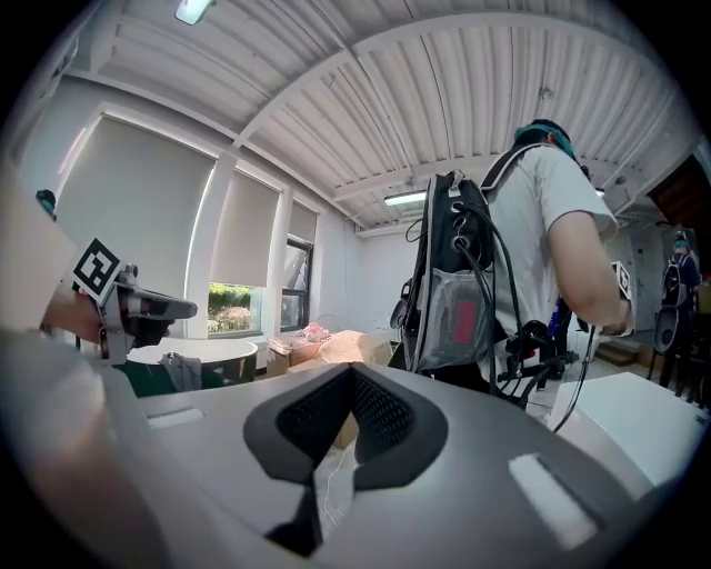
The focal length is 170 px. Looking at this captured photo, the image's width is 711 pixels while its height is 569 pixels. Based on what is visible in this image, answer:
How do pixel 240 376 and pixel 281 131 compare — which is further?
pixel 281 131

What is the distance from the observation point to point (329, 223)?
2.98 m

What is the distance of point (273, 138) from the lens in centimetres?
157.9

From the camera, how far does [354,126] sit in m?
1.46

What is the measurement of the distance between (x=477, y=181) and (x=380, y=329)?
3.19m

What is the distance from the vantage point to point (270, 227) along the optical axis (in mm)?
2149

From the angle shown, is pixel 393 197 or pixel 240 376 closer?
pixel 240 376

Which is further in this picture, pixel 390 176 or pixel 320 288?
pixel 320 288

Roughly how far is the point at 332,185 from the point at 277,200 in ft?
3.21

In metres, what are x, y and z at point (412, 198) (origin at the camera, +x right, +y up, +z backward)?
(0.888, 1.246, -2.306)

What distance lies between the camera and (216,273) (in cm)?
154.7

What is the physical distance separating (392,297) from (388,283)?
318mm

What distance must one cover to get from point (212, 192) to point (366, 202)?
257.4cm

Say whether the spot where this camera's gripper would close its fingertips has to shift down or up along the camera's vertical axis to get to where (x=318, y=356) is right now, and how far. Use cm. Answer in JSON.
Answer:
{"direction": "down", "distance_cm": 64.0}

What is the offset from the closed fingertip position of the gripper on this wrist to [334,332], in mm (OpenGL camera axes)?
(-351, -935, -3001)

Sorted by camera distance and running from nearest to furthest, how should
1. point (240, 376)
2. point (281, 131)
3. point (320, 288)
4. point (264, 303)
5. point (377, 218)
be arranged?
point (240, 376), point (281, 131), point (264, 303), point (320, 288), point (377, 218)

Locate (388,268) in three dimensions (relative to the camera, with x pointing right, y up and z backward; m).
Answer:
(0.787, 0.289, -3.775)

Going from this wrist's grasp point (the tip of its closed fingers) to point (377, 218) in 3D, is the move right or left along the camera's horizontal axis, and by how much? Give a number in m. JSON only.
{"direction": "right", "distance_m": 0.554}

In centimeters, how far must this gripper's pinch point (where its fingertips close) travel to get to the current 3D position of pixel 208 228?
199.0

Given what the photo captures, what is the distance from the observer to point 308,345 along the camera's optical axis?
1.61 metres

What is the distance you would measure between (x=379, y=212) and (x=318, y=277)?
196.0cm

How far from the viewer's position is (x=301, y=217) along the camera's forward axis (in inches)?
105.23

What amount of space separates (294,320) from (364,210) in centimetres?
257.9

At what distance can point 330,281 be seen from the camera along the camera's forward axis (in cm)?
302.7

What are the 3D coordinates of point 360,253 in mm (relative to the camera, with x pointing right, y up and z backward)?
(162, 653, -4002)

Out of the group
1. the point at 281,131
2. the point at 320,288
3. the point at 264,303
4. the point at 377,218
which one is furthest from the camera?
the point at 377,218

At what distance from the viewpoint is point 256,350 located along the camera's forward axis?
4.324ft
